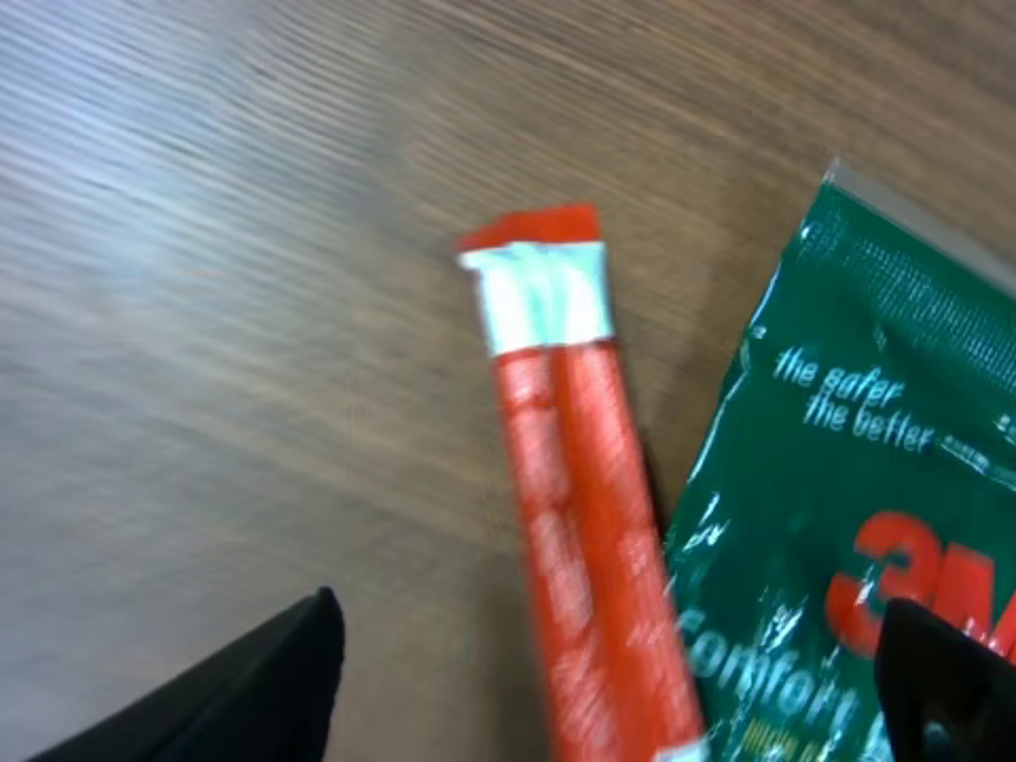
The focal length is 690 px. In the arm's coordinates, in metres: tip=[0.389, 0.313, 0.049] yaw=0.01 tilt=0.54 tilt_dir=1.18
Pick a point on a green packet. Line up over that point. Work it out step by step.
Green packet: at (970, 462)
Where the gripper would land: (561, 569)
Offset right in the picture ~ 0.097 m
Offset up in the picture ~ 0.019 m
Picture right, in the arm's axes = (cos(yaw), sin(yaw)) = (cos(0.01), sin(0.01)) = (1.000, 0.010)
Picture up, in the arm's axes = (-sin(yaw), cos(yaw)) = (-0.010, 1.000)
Move = offset right * picture right + offset up * picture up = 0.097 * (1.000, 0.010) + 0.019 * (-0.010, 1.000) = (0.097, 0.020) m
New position = tip + move = (0.389, 0.313) + (0.097, 0.020) = (0.486, 0.333) m
Length of the move = sqrt(0.097**2 + 0.020**2) = 0.099 m
Lined up to begin with (within 0.02 m)? 0.099 >= 0.02, so no
